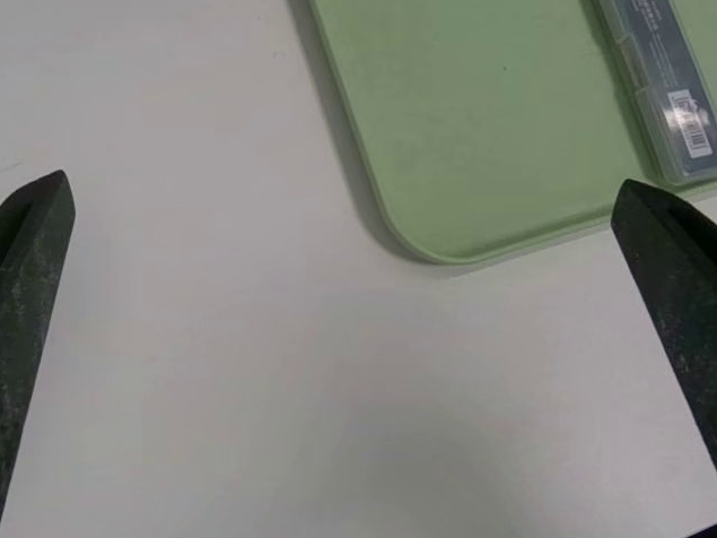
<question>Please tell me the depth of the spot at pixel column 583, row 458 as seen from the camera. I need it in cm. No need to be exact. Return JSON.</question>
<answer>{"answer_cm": 33}</answer>
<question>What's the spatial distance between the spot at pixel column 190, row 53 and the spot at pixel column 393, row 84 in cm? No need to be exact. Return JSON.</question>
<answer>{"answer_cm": 10}</answer>
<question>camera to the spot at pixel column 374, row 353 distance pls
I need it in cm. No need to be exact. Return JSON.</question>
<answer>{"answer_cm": 32}</answer>
